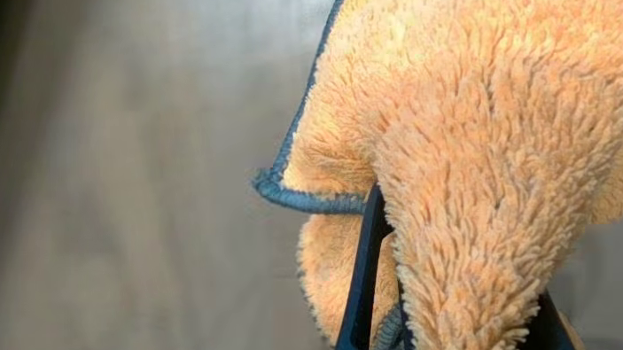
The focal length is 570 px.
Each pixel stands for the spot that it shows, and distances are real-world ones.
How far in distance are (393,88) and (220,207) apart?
213 mm

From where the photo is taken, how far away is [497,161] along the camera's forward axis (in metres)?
0.078

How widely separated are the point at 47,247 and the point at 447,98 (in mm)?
322

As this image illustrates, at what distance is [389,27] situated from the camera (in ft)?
0.356

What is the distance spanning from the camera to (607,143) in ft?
0.254

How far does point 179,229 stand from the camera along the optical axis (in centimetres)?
31.3

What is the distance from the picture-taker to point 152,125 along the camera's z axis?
307 mm

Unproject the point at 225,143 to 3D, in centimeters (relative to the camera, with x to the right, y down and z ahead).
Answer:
(-4.2, -1.6, 29.2)

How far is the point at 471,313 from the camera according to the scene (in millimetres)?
71

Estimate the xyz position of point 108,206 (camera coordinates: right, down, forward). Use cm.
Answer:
(-11.1, 1.8, 32.8)

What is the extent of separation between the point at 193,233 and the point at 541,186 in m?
0.255

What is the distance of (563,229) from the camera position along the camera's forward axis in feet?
0.246

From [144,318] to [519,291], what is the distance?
29.8 centimetres

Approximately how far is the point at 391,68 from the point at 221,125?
19.8 centimetres

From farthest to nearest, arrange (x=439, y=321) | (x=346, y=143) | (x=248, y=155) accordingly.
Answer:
(x=248, y=155), (x=346, y=143), (x=439, y=321)

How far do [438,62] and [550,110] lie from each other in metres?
0.021

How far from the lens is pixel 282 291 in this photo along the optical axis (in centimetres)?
29.5

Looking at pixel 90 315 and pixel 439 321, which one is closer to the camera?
pixel 439 321

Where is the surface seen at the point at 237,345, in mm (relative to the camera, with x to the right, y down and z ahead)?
(-40, 94, 313)

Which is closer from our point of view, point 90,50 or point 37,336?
point 90,50

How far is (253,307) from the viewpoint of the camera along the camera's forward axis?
0.304m

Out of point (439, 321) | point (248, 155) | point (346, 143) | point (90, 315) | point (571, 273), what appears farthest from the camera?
point (90, 315)

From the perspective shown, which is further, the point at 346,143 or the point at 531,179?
the point at 346,143
